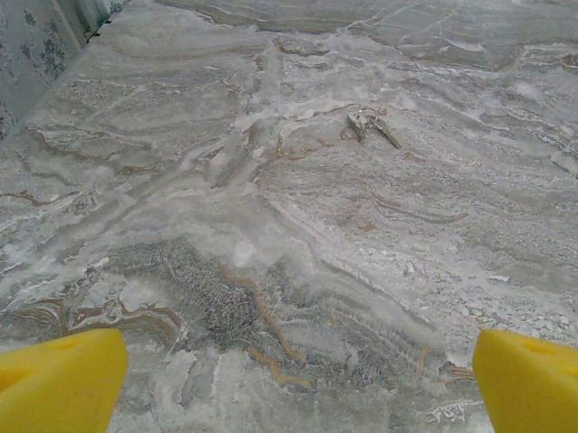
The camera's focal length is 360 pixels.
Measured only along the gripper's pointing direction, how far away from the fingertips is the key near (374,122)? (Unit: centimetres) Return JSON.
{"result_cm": 17.7}
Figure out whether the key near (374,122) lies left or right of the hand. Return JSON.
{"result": "right"}
